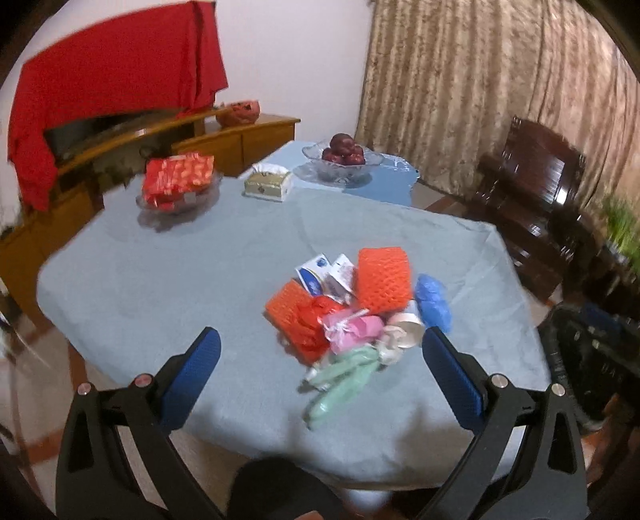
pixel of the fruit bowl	(344, 156)
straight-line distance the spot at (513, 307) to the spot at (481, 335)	5.0 inches.
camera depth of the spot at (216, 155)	45.0 inches.
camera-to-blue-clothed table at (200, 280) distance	16.3 inches.
